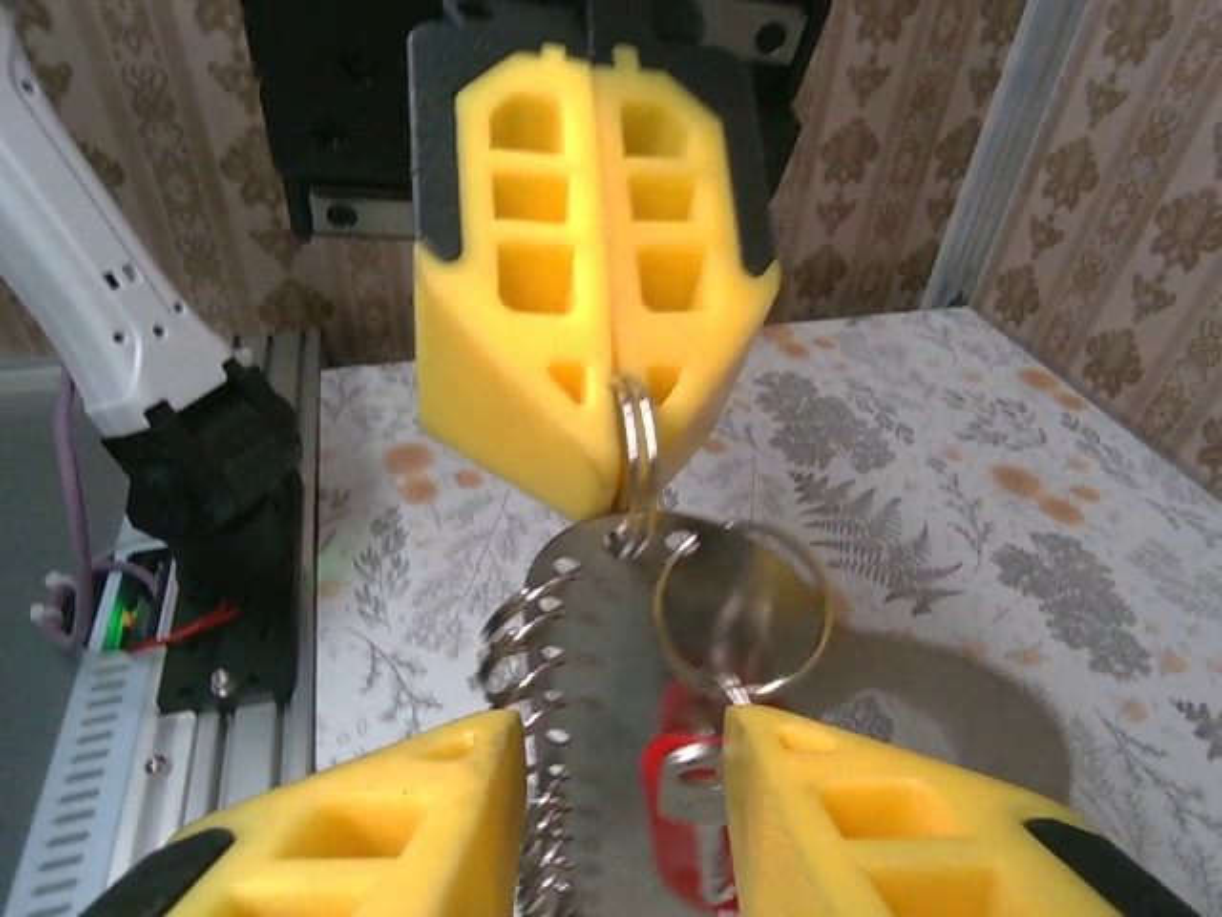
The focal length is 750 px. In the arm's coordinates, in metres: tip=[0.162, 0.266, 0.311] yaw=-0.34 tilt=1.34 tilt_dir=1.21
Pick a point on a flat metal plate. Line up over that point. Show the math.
Flat metal plate: at (621, 669)
Where the gripper would land: (615, 815)
Error right in the picture ≈ -0.001 m
Error up in the picture ≈ 0.010 m
Picture right, in the arm's axes = (cos(yaw), sin(yaw)) = (cos(-0.34), sin(-0.34)) = (0.943, -0.333)
Picture up, in the arm's axes = (-sin(yaw), cos(yaw)) = (0.333, 0.943)
Move = error right · picture right + error up · picture up = -0.001 · (0.943, -0.333) + 0.010 · (0.333, 0.943) = (0.002, 0.010) m
New position = tip + move = (0.162, 0.266) + (0.002, 0.010) = (0.164, 0.276) m
Distance to move = √(0.002² + 0.010²) = 0.010 m
Lined up before the move (within 0.02 m)? 0.010 < 0.02, so yes
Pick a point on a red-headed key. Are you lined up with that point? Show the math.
Red-headed key: at (697, 812)
Where the gripper would land: (615, 815)
Error right in the picture ≈ 0.012 m
Error up in the picture ≈ -0.001 m
Picture right, in the arm's axes = (cos(yaw), sin(yaw)) = (cos(-0.34), sin(-0.34)) = (0.943, -0.333)
Picture up, in the arm's axes = (-sin(yaw), cos(yaw)) = (0.333, 0.943)
Move = error right · picture right + error up · picture up = 0.012 · (0.943, -0.333) + (-0.001) · (0.333, 0.943) = (0.011, -0.005) m
New position = tip + move = (0.162, 0.266) + (0.011, -0.005) = (0.173, 0.261) m
Distance to move = √(0.011² + (-0.005)²) = 0.012 m
Lined up (within 0.02 m)? 0.012 < 0.02, so yes
